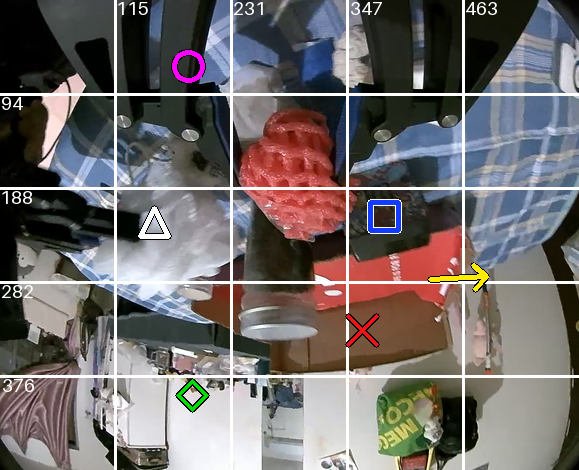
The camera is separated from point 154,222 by 11.8 centimeters.
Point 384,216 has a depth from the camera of 16.1 centimeters.
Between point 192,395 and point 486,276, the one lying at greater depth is point 192,395.
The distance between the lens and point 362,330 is 41.9 centimeters.
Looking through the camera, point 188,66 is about 4.6 centimeters away.
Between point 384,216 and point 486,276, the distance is 137.0 centimeters.
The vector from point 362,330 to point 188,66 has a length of 47.1 centimeters.
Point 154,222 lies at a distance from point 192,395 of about 200.3 centimeters.
